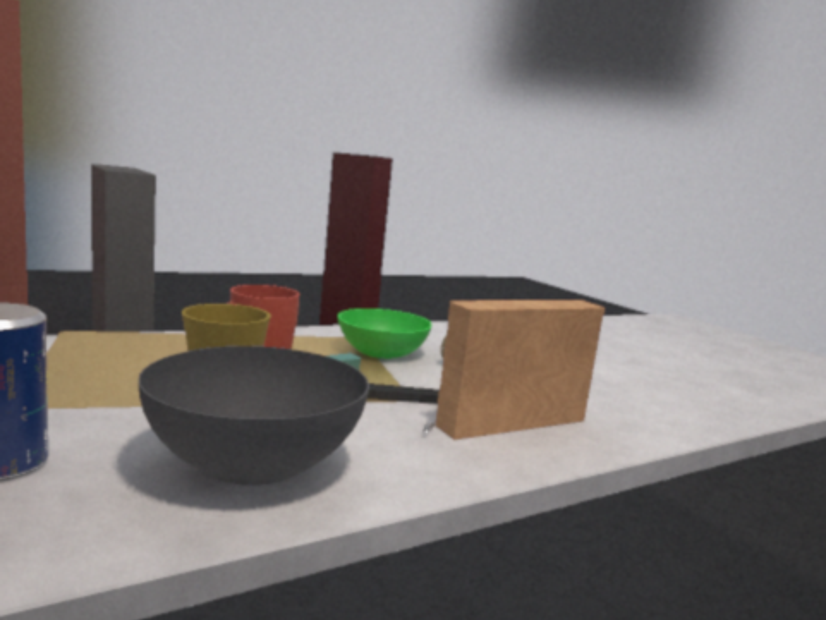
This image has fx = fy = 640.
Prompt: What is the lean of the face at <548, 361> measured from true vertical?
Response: 0°

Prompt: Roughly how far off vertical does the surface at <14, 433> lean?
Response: 0°

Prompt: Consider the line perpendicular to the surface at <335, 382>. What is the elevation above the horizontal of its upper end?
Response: 15°

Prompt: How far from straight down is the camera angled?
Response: 78°

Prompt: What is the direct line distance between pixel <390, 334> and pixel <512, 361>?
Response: 0.237 metres

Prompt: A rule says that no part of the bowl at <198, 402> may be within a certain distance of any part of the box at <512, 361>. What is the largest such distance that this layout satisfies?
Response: 0.106 metres

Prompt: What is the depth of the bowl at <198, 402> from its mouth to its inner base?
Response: 0.071 metres

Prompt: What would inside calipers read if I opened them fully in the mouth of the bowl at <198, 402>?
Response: 0.180 metres

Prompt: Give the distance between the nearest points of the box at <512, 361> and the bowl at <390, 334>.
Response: 0.192 metres

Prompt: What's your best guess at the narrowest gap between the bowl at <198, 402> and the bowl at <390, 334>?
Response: 0.232 metres

